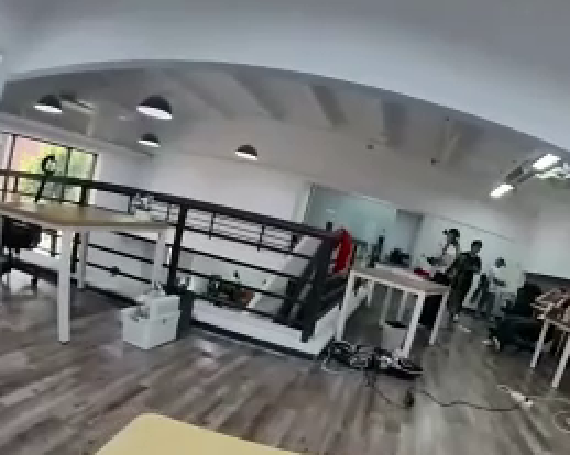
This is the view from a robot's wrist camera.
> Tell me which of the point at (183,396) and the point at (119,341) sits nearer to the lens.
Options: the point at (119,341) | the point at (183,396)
the point at (183,396)
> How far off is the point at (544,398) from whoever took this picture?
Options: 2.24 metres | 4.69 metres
2.24 metres
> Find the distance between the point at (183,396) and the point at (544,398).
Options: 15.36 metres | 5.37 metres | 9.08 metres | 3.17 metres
3.17 metres
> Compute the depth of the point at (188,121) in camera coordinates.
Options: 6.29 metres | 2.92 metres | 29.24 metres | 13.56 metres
6.29 metres
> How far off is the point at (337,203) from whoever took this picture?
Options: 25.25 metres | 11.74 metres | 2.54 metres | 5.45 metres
5.45 metres
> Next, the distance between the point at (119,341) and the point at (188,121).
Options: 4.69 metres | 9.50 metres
4.69 metres
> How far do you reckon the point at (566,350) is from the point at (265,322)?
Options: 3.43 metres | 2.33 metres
3.43 metres
